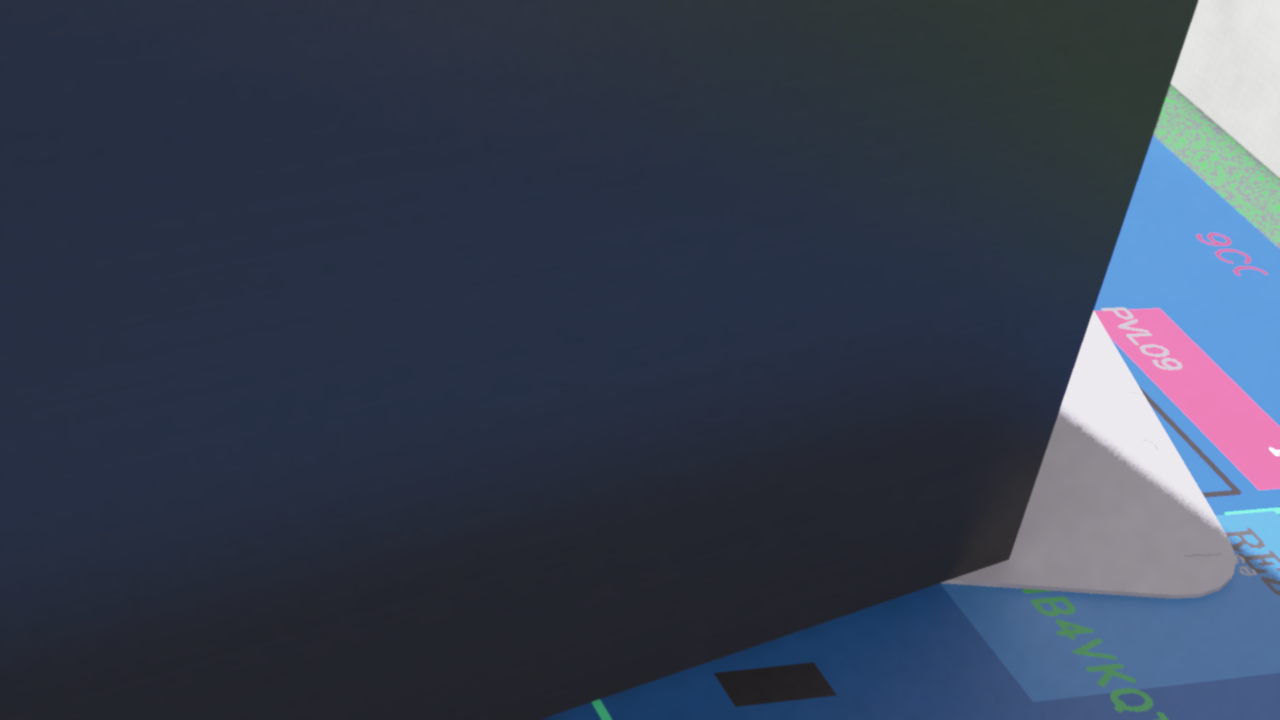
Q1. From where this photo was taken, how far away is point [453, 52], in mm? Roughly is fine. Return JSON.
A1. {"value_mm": 298}

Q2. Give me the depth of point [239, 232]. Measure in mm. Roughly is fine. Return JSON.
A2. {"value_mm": 292}

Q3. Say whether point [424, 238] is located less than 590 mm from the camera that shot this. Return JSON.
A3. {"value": true}

